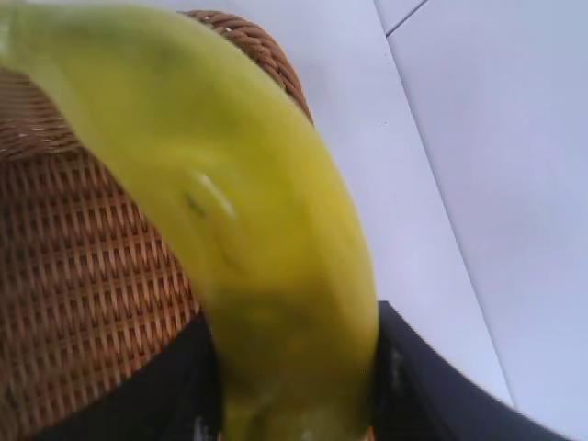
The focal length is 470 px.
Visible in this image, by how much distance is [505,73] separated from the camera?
1.045 ft

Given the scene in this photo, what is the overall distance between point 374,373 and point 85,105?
0.081 meters

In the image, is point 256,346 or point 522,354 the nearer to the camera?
point 256,346

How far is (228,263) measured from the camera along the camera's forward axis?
3.57 inches

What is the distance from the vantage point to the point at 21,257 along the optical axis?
23.1 cm

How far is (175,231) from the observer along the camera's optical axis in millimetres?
92

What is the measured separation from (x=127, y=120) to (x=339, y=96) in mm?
273

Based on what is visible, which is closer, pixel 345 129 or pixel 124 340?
pixel 124 340

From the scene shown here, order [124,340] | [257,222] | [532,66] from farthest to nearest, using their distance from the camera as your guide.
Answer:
[532,66], [124,340], [257,222]

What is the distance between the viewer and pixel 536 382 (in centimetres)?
35.2

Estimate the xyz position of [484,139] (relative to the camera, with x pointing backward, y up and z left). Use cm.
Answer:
(-34.3, 5.1, -13.6)

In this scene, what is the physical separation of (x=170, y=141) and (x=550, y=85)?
0.281 meters

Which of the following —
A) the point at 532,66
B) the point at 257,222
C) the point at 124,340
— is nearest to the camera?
the point at 257,222

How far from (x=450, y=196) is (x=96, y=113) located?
12.75 inches

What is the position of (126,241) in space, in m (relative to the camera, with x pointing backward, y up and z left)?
(-0.249, -0.016, 0.090)

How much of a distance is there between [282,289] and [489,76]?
0.971 ft

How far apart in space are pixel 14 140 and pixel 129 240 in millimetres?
73

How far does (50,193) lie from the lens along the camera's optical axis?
9.49 inches

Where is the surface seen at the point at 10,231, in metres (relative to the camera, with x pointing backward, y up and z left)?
(-0.232, -0.010, 0.139)

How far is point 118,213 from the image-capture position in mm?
250

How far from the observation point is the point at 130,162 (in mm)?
92

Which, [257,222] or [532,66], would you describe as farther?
[532,66]

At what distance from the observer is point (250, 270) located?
0.090 metres
